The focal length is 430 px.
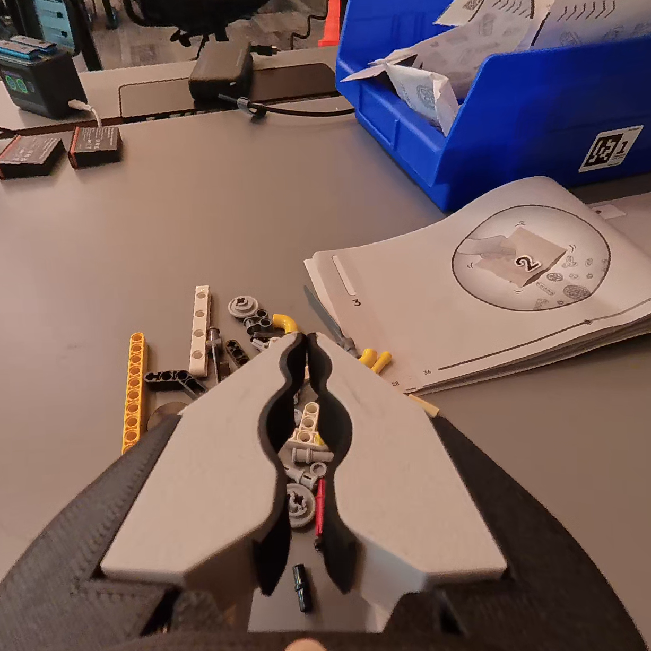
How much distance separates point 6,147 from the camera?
1.266ft

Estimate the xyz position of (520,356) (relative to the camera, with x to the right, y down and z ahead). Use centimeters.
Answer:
(10.0, 1.8, 22.3)

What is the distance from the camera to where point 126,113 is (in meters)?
0.477

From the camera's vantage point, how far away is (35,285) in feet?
0.911

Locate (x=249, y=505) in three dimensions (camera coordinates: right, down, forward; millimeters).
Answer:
(-13, 32, 71)

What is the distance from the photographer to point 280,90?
1.724ft

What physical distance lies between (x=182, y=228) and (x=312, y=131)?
0.629 feet

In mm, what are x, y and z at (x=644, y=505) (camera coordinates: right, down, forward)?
(136, 78, 178)

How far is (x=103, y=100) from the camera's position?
502mm

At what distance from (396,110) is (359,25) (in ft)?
0.416

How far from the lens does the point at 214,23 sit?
6.884 ft

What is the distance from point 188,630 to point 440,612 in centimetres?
3.5

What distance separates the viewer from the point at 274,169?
0.390 metres

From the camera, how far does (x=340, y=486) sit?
76 mm

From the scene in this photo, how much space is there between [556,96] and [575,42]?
27 mm

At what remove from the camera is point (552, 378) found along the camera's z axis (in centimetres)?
22.8
